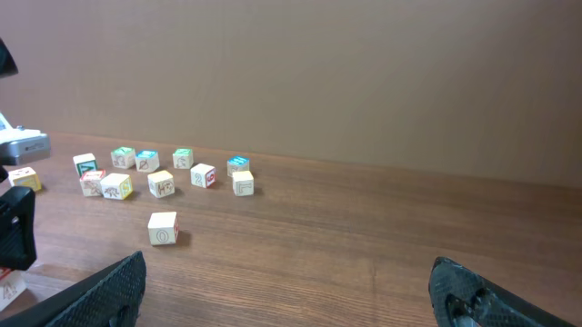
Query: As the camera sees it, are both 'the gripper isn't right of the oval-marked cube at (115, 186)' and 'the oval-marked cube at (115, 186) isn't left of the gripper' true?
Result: No.
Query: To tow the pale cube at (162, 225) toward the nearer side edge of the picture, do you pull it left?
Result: Yes.
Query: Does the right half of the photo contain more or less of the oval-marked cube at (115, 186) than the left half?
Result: Less.
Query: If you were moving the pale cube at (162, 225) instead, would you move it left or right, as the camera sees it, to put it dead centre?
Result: Right.
